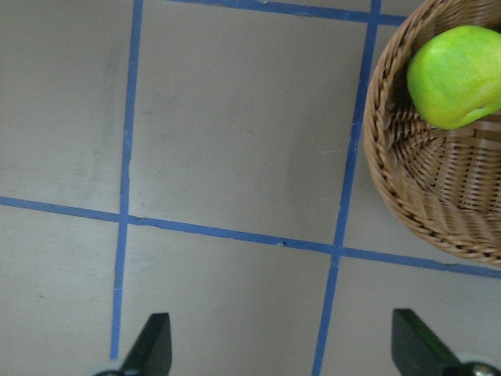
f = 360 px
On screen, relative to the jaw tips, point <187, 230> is higher.
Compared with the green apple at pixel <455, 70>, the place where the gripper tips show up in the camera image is lower.
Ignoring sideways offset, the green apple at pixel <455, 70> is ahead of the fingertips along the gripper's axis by 6 inches.
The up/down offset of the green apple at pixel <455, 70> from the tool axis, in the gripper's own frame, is 5 inches up.
